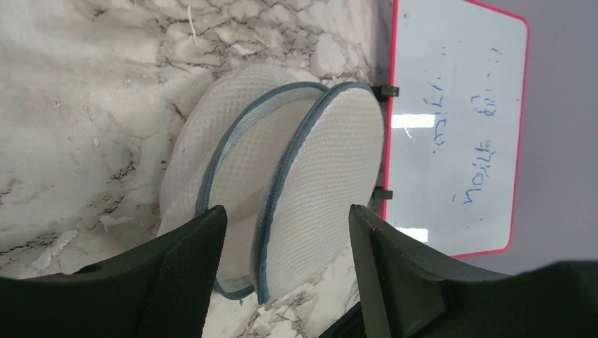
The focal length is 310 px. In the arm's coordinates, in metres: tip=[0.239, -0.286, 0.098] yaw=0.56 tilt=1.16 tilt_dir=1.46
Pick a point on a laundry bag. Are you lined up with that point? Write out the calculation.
Laundry bag: at (282, 170)
Going straight down, the gripper lands at: (271, 208)
Gap right in the picture ~ 0.004 m
Gap up in the picture ~ 0.020 m
Picture right, in the arm's axes = (cos(yaw), sin(yaw)) = (cos(0.56), sin(0.56)) = (0.847, 0.531)
Picture up, in the arm's axes = (-sin(yaw), cos(yaw)) = (-0.531, 0.847)
Move = gap right * picture right + gap up * picture up = 0.004 * (0.847, 0.531) + 0.020 * (-0.531, 0.847) = (-0.007, 0.019) m
Target = tip + move = (0.239, -0.286) + (-0.007, 0.019) = (0.232, -0.267) m
Length of the move = sqrt((-0.007)**2 + 0.019**2) = 0.02025 m
Lined up (within 0.02 m)? 0.02025 >= 0.02, so no
